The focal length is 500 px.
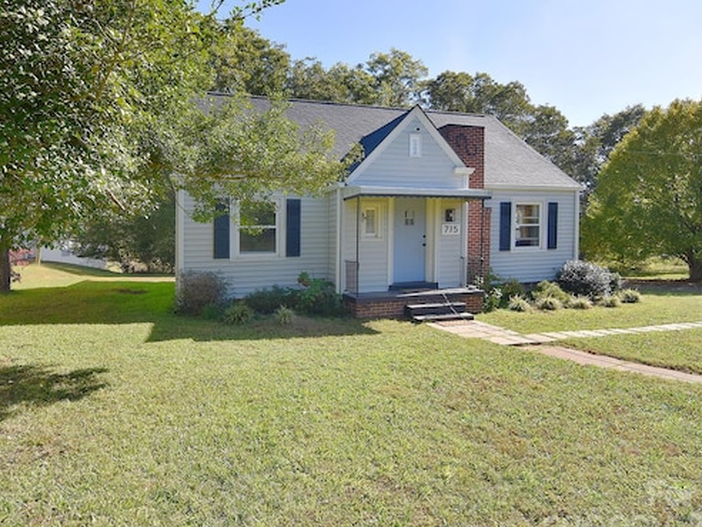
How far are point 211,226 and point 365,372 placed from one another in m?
6.16

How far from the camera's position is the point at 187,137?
287 inches

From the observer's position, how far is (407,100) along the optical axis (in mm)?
33142

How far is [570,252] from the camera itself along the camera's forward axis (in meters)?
14.8

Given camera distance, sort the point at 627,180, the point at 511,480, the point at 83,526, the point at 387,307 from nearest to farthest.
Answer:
the point at 83,526 < the point at 511,480 < the point at 387,307 < the point at 627,180

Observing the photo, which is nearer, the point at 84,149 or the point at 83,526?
the point at 83,526

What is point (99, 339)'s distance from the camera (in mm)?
8278

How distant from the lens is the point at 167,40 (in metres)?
4.81

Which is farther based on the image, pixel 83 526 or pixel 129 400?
pixel 129 400

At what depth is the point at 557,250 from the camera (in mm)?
14533

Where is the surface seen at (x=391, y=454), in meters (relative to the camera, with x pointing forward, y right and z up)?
(4.07, 0.33, -1.55)

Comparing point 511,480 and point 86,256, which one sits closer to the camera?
point 511,480

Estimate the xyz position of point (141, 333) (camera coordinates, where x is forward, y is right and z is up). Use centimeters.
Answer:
(878, -371, -124)

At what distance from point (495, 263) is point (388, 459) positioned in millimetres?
10392

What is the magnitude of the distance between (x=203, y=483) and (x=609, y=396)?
174 inches

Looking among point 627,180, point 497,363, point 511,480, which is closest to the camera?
point 511,480

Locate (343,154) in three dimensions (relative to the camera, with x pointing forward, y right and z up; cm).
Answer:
(1231, -20, 268)

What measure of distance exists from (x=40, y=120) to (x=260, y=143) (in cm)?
360

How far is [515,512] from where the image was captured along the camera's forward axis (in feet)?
10.9

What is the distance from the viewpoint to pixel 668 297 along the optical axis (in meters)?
14.2

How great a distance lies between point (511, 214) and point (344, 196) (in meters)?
5.17

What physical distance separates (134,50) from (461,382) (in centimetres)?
505

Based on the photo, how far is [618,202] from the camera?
19.2 metres
